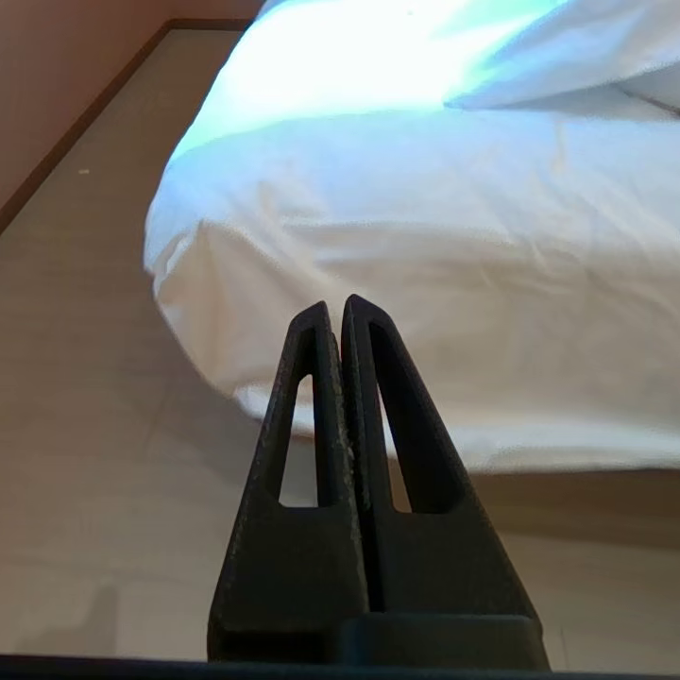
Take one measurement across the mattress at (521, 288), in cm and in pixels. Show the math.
Actual size ≈ 38.1 cm
Edge pixels: (506, 470), (538, 102)
Size in the image = √((538 - 506)² + (470 - 102)²) = 369 px
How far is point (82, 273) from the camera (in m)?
1.358
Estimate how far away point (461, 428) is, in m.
0.643
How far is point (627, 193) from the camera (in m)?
0.535
